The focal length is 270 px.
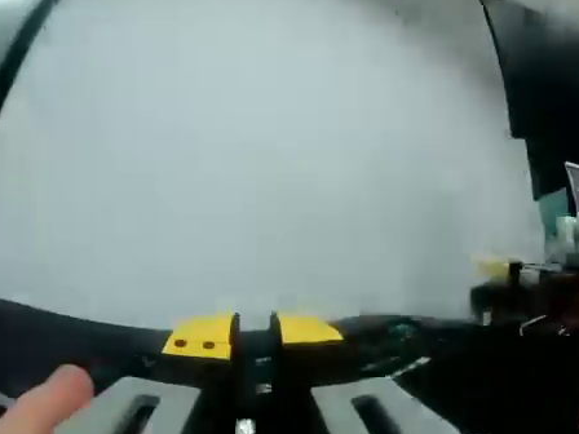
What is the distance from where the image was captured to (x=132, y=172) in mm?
567

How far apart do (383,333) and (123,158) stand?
0.700m

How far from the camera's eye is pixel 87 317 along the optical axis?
474 millimetres

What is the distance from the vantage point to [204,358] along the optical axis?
0.071 meters

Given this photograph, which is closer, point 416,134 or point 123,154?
point 123,154

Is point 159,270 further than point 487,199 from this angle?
No

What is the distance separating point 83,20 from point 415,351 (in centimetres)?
118.6

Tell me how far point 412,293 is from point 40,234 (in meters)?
1.187

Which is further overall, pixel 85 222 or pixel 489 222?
pixel 489 222

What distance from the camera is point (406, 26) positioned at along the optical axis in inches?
51.28

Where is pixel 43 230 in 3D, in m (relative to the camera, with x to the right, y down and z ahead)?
(-0.565, 0.050, 0.444)

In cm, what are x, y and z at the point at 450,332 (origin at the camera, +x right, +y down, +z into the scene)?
(31.4, 22.8, 42.9)

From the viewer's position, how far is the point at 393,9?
1291 mm

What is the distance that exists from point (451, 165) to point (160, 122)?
1.298m

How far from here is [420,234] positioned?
1.002m

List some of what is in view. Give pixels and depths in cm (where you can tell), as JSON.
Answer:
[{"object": "dark screen", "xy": [553, 88]}, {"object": "wide white wall", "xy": [256, 140], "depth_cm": 73.1}]

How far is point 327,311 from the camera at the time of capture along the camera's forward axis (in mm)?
765

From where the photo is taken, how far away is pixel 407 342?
419mm
